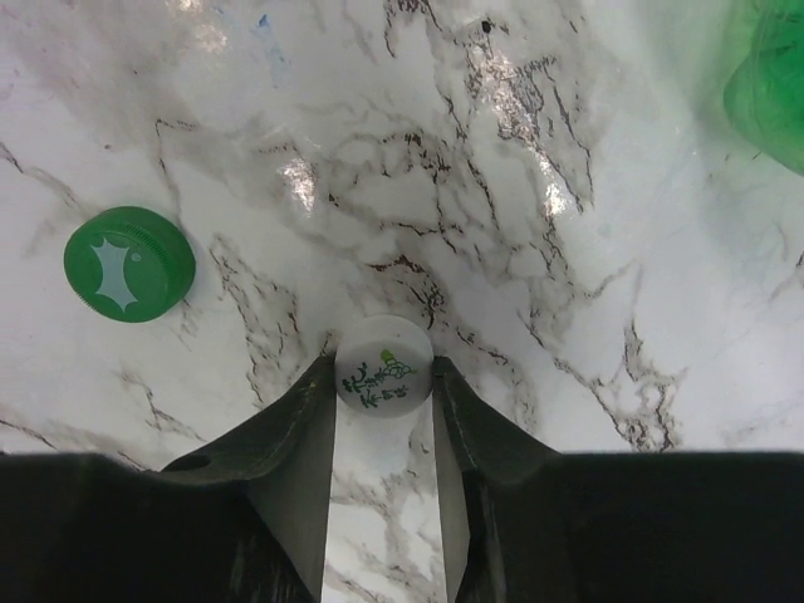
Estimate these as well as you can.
Suppose the frame were flipped horizontally; would the green bottle near 763,97 then be leftward of the white cap near 383,358? Answer in JSON. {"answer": "yes"}
In a 180-degree rotated copy of this photo, is the gripper to the right of the green bottle near 763,97? Answer in JSON. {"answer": "yes"}
